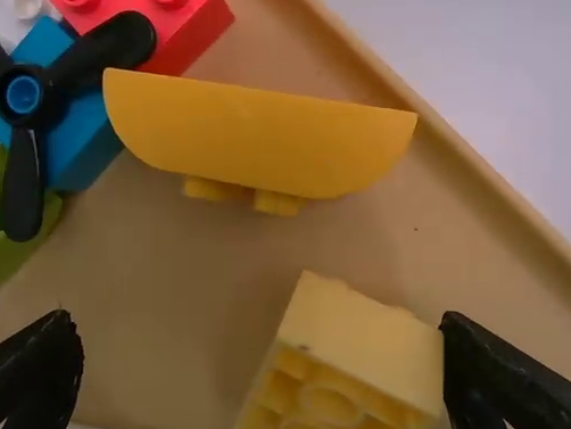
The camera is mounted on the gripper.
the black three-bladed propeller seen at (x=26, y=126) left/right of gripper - left
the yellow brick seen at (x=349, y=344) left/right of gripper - right
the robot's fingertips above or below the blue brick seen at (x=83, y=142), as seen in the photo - below
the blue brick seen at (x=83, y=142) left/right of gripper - left
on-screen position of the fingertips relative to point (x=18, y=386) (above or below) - above
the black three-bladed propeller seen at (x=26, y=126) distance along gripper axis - 0.029m
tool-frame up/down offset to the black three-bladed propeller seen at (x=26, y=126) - 0.037m up
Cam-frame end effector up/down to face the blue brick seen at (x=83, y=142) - up
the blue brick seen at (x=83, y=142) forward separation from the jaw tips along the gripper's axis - 0.031m
